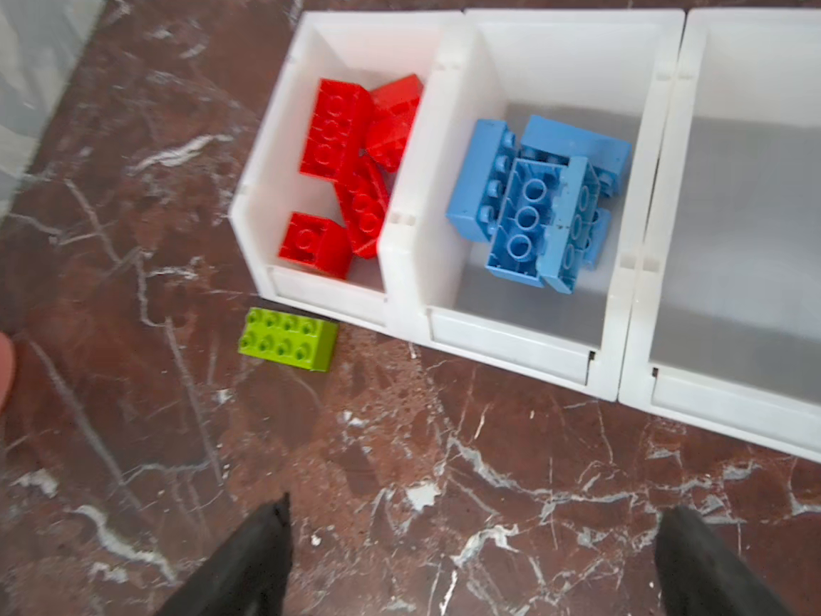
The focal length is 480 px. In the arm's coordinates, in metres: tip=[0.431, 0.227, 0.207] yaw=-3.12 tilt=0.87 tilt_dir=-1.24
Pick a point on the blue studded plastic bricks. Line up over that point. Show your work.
Blue studded plastic bricks: at (539, 198)
Where the gripper would land: (580, 467)
Error right in the picture ≈ -0.006 m
Error up in the picture ≈ 0.132 m
Picture right, in the arm's axes = (cos(yaw), sin(yaw)) = (cos(-3.12), sin(-3.12)) = (-1.000, -0.022)
Picture up, in the arm's axes = (-sin(yaw), cos(yaw)) = (0.022, -1.000)
Move = error right × picture right + error up × picture up = -0.006 × (-1.000, -0.022) + 0.132 × (0.022, -1.000) = (0.009, -0.132) m
New position = tip + move = (0.431, 0.227) + (0.009, -0.132) = (0.440, 0.095) m
Length of the move = √(0.009² + (-0.132)²) = 0.132 m
Lined up before the move (within 0.02 m)? 0.132 ≥ 0.02, so no
